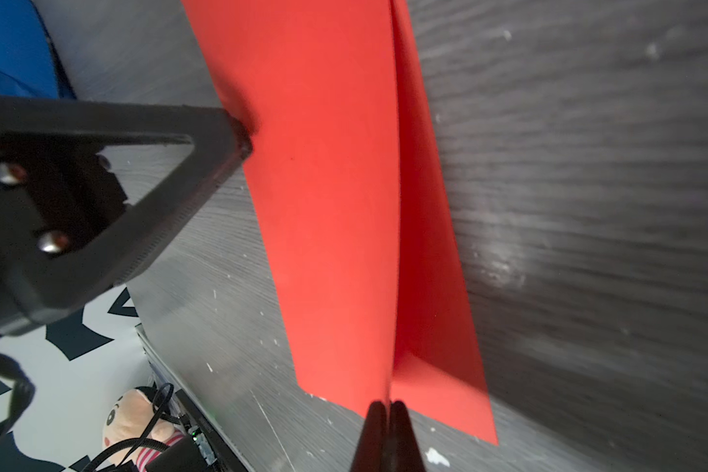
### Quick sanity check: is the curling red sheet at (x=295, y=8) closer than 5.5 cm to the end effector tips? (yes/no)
no

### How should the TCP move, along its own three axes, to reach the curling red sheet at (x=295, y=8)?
left: 2.5 cm, then up: 9.8 cm, then forward: 4.4 cm

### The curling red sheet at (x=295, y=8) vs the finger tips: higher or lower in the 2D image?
higher

